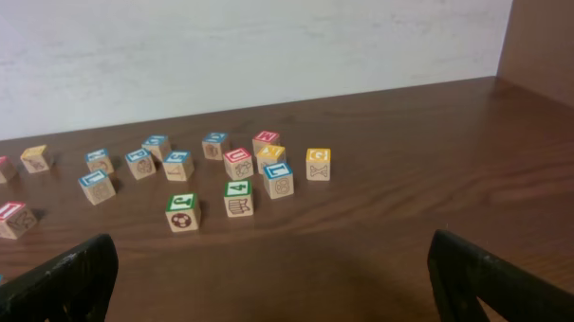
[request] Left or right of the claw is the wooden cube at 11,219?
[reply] left
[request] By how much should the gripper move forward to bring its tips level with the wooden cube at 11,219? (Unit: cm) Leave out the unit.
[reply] 21
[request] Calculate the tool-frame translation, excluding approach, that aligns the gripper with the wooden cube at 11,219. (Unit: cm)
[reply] left by 29, down by 15
